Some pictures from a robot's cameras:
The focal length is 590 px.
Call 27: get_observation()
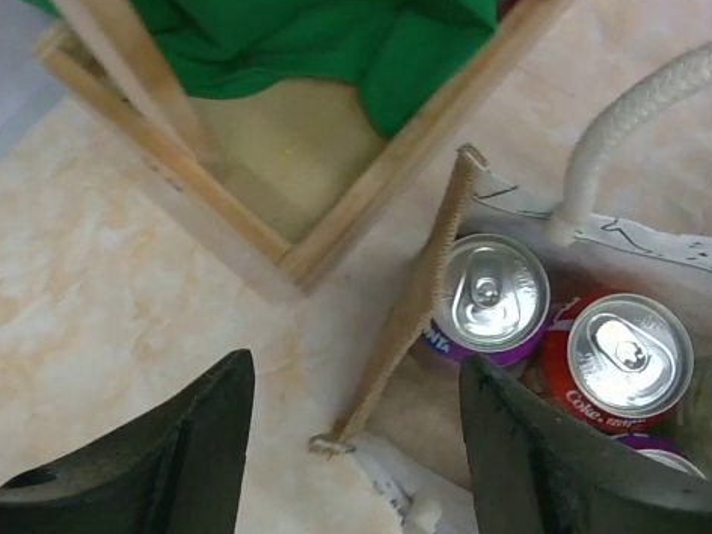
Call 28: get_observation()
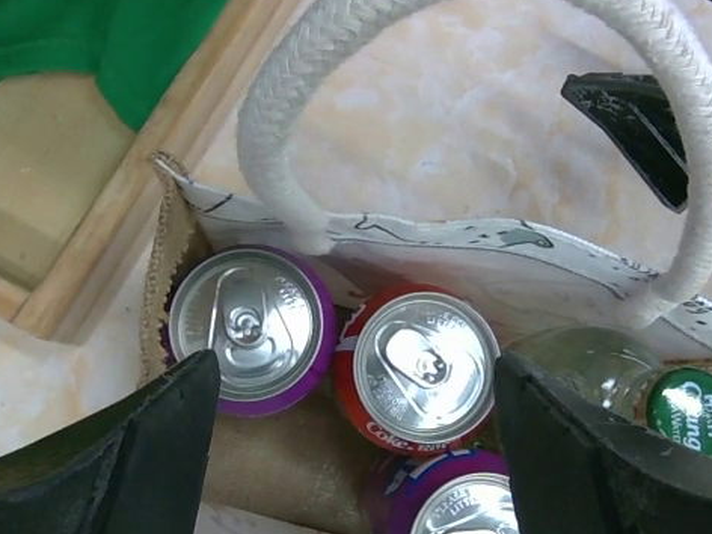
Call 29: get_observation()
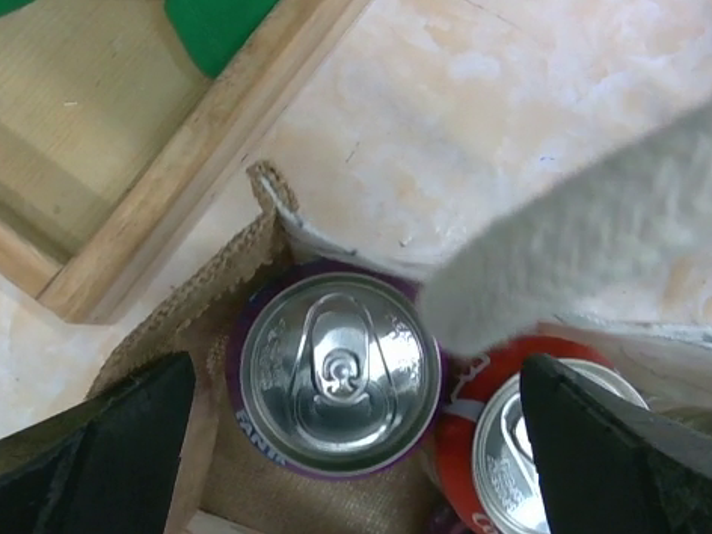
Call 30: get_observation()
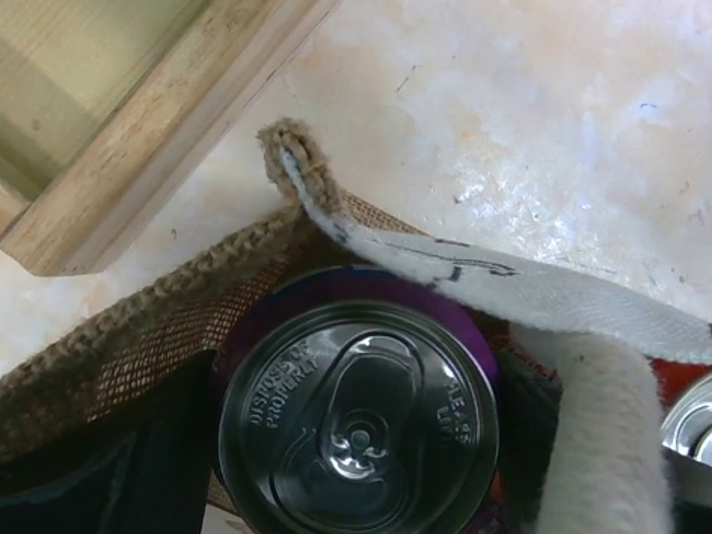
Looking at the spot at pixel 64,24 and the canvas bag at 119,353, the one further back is the spot at pixel 64,24.
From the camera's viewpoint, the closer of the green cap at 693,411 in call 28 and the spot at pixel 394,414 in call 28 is the green cap at 693,411 in call 28.
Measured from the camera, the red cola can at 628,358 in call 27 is 25.3 centimeters away.
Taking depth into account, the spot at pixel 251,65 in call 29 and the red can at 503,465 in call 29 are 16.8 centimeters apart.
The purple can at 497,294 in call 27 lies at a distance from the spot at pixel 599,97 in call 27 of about 22.4 centimeters.
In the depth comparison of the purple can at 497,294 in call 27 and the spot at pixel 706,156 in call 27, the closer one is the purple can at 497,294 in call 27.
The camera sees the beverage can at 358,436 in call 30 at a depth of 9.7 centimeters.
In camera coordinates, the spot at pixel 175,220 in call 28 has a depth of 18.4 centimeters.
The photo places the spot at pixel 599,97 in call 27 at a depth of 41.2 centimeters.
